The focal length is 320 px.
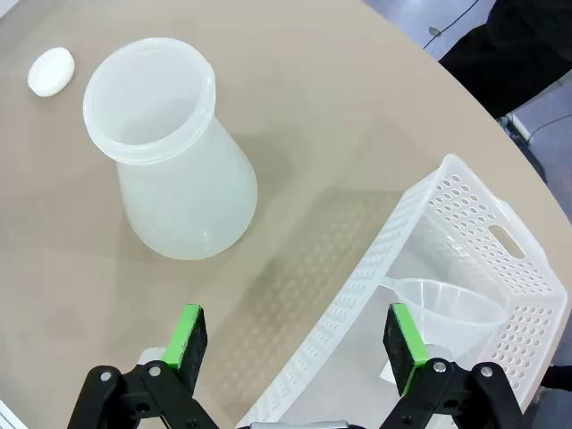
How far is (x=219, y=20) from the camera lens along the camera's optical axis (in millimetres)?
284

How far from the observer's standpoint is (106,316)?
0.765 feet

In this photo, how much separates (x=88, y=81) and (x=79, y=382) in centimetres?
28.1

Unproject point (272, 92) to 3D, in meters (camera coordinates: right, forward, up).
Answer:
(-0.014, 0.284, 0.117)

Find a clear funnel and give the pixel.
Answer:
[447, 313]

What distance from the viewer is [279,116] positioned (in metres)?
0.281

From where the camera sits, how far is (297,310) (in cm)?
26.3

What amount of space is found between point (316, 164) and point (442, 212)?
13.0 cm

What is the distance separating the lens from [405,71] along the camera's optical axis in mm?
316

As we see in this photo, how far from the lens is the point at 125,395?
81mm

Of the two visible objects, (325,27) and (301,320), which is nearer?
(301,320)

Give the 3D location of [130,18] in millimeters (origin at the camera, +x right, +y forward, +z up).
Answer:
(-167, 268, 214)

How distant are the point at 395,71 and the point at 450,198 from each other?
0.152 m

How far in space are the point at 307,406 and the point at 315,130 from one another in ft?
0.810

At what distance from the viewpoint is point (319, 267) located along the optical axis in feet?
0.889

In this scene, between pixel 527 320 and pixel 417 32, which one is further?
pixel 417 32

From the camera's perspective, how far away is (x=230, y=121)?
0.273 metres

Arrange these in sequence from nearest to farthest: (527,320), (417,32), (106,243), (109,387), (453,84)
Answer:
(109,387)
(106,243)
(527,320)
(453,84)
(417,32)
